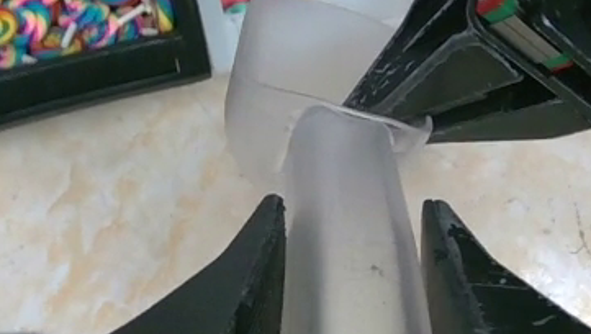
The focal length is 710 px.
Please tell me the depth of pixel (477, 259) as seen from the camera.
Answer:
about 110 mm
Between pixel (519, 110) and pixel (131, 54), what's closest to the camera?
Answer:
pixel (519, 110)
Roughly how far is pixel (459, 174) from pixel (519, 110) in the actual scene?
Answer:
about 182 mm
